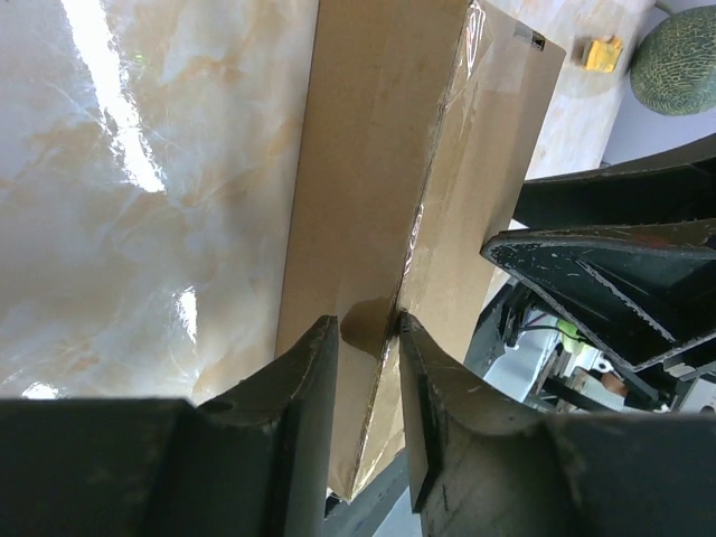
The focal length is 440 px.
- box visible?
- Yes
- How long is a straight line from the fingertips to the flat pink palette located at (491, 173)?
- Flat pink palette not visible
